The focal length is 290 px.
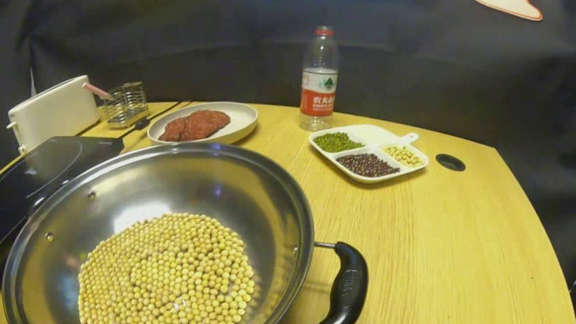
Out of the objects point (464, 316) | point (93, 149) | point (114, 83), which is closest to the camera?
point (464, 316)

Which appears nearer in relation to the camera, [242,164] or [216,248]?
[216,248]

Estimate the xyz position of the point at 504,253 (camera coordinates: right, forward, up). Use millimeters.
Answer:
(255, 237, -102)

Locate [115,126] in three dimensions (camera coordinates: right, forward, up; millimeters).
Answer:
(-397, 564, 119)

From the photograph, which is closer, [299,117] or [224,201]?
[224,201]

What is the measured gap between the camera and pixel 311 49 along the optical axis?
458mm

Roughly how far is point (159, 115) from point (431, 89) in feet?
1.972

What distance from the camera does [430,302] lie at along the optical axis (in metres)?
0.192

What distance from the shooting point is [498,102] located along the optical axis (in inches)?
17.90

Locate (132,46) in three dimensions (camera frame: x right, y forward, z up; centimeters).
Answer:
(-41.6, 62.9, 39.7)

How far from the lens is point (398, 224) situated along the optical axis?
290mm

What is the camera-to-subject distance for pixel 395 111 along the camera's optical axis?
1.862 feet

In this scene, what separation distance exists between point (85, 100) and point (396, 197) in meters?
0.713

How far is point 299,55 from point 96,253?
55.6 cm

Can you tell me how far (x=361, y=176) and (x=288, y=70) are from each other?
369 mm

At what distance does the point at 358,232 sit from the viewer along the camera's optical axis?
27.8 centimetres

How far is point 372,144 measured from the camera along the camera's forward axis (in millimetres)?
444

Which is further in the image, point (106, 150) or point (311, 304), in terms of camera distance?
point (106, 150)

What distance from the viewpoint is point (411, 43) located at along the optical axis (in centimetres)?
48.3

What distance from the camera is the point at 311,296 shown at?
204 millimetres

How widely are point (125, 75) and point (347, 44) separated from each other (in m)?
0.599

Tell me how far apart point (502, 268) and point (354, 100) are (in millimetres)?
469

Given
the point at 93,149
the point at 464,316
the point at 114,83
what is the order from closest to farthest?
1. the point at 464,316
2. the point at 93,149
3. the point at 114,83
